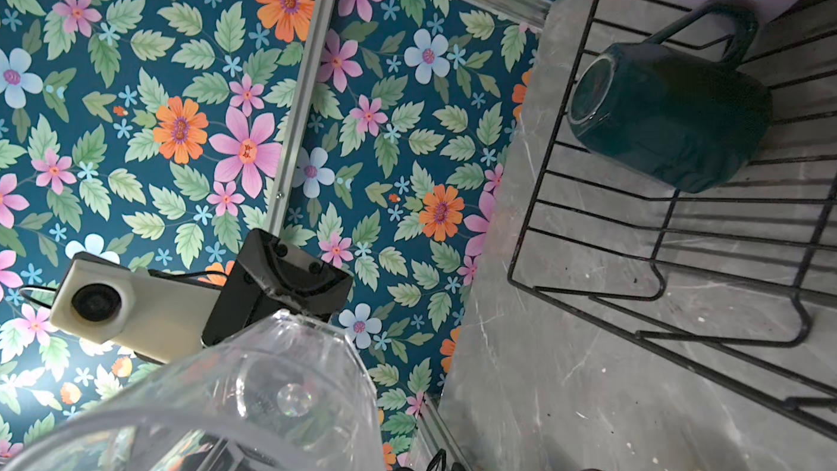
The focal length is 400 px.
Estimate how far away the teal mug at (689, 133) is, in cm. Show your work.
True size ≈ 11.3 cm
Opposite edges: (648, 38), (713, 186)
Size in pixels = √((713 − 648)² + (186 − 38)²) = 162 px
Distance = focal length × true size / size in pixels = 400 × 11.3 / 162 = 27.9 cm
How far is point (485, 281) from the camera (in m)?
0.701
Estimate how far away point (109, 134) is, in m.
0.697
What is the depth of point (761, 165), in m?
0.298
